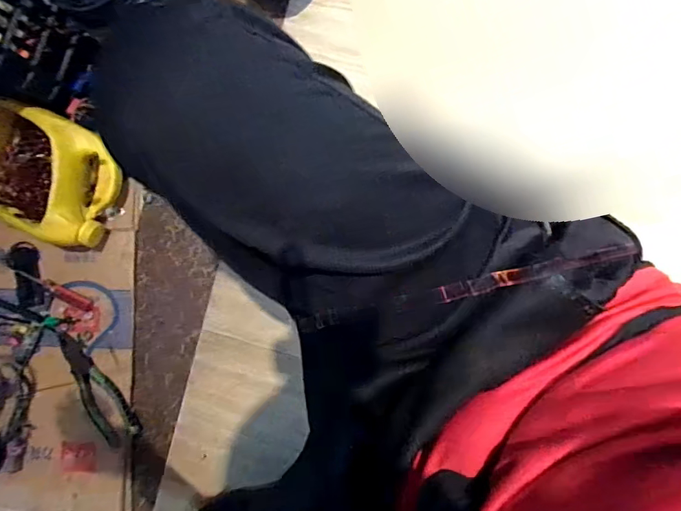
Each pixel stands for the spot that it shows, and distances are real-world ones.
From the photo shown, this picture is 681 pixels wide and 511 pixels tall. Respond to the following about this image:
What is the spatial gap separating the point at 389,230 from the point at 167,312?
55.2 centimetres

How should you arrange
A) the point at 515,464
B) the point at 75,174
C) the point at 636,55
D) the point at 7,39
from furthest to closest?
the point at 636,55 > the point at 75,174 > the point at 7,39 > the point at 515,464

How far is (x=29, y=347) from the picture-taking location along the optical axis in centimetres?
73.2

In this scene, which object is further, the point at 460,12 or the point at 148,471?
the point at 460,12

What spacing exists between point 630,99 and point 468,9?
358 millimetres

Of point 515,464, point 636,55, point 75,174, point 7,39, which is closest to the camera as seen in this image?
point 515,464

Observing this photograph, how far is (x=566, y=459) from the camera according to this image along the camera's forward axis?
10.48 inches

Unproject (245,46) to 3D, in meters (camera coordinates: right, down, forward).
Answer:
(-0.057, -0.125, 0.278)

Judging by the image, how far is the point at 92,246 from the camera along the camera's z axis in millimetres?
712

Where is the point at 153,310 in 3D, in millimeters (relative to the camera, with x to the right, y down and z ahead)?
(-301, 89, 755)

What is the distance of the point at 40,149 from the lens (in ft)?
2.530

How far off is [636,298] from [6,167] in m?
0.908

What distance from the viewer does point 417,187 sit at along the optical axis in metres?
0.311

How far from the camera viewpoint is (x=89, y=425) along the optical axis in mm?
740

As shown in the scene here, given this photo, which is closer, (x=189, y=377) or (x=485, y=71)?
(x=189, y=377)

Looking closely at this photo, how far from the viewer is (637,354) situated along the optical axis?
0.999ft

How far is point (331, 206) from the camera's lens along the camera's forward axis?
30.5 centimetres

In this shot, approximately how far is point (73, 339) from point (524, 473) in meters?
0.696

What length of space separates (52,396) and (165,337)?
0.192 metres

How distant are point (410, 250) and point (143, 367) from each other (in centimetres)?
57.8

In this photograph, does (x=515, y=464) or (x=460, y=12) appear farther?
(x=460, y=12)

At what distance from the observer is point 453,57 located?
97.7 cm

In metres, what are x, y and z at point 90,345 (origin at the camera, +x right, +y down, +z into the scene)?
(-0.392, 0.140, 0.730)
